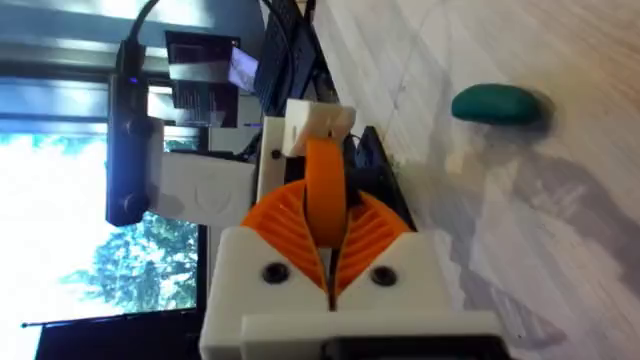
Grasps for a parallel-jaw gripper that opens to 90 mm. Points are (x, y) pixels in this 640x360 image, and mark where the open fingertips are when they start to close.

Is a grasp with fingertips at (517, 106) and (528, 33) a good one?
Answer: No

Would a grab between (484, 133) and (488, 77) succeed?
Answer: Yes

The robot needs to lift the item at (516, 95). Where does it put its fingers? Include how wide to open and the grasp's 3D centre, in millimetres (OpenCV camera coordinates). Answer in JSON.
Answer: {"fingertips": [[495, 137], [507, 70]], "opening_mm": 53, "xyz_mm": [142, -56, 293]}

